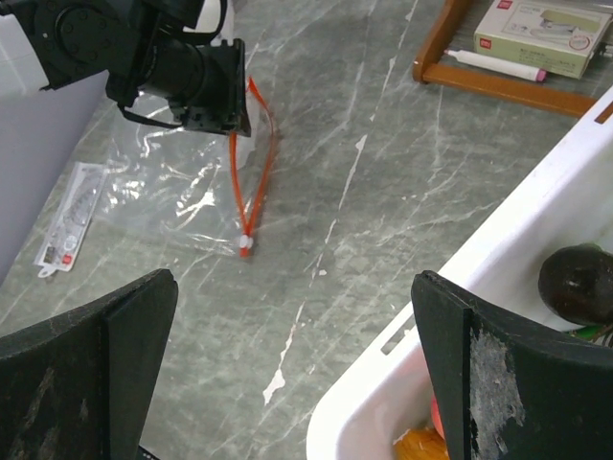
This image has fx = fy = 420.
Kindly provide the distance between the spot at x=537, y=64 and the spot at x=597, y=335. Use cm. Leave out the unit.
27.1
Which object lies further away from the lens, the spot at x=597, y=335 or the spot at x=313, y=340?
spot at x=313, y=340
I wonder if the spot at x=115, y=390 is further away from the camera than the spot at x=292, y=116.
nope
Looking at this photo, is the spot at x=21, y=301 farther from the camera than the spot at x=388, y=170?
yep
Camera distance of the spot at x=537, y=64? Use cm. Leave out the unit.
42.2
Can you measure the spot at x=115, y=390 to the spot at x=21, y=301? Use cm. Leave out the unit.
65.0
